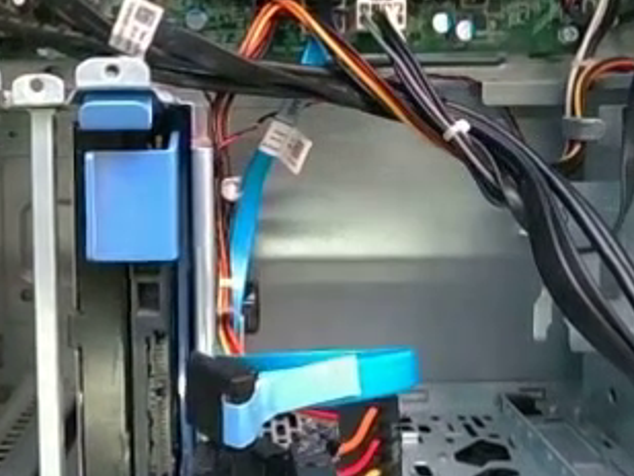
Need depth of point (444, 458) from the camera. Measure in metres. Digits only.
0.319
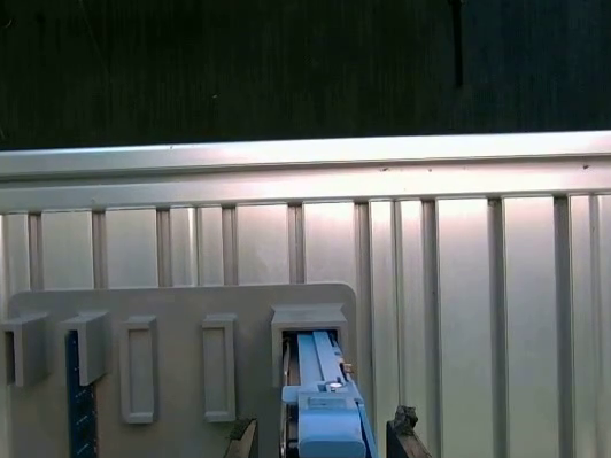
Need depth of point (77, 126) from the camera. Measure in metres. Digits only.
1.075
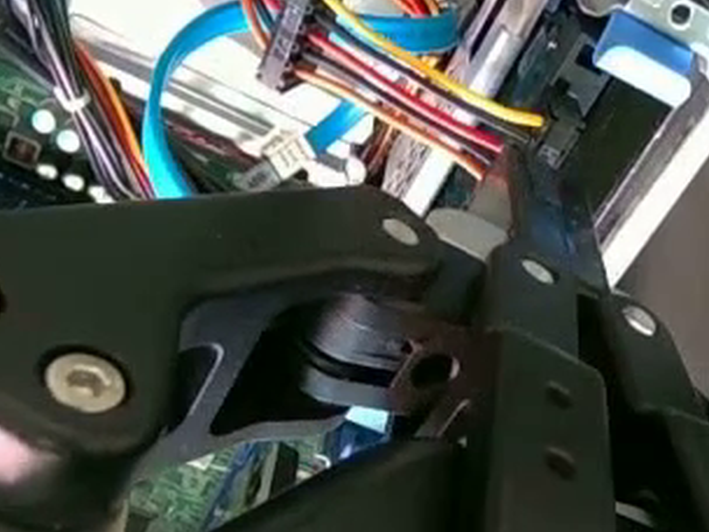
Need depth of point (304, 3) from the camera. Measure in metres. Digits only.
0.158
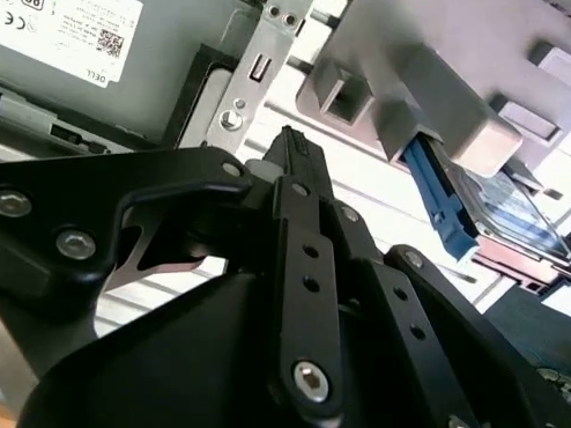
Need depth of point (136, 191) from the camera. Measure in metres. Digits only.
0.091
